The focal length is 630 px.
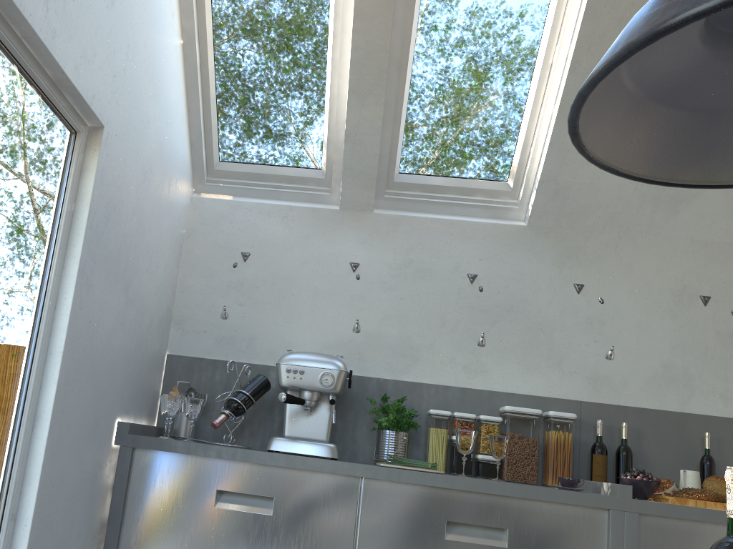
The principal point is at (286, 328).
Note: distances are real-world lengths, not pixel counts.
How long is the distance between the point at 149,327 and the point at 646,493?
2.22 meters

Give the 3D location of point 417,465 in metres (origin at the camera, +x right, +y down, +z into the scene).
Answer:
(0.54, 0.59, 2.68)

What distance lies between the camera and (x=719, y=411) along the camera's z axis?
300 cm

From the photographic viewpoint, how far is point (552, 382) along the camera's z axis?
3092 mm

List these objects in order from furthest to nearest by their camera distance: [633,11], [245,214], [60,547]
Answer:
[245,214] → [633,11] → [60,547]

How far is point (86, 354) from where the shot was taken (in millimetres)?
2283

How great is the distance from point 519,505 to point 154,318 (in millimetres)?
1809

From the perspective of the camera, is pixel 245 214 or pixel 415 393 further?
pixel 245 214

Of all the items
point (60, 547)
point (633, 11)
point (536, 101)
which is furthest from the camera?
point (536, 101)

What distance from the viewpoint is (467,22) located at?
2.90 meters

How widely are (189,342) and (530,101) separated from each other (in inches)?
82.3

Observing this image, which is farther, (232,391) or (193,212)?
(193,212)

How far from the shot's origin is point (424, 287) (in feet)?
10.6

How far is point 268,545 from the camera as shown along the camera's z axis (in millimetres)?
2525

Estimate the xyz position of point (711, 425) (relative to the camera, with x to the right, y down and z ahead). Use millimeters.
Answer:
(2008, 466, 2982)

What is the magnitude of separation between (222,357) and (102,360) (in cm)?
90

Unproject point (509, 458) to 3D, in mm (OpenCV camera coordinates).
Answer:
(1017, 608, 2909)

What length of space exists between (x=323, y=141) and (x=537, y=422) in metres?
1.77

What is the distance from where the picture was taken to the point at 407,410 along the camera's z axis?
115 inches

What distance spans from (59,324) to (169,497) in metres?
0.90

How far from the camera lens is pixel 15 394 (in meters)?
1.96

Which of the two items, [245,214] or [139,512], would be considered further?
[245,214]

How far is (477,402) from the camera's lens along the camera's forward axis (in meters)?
3.09
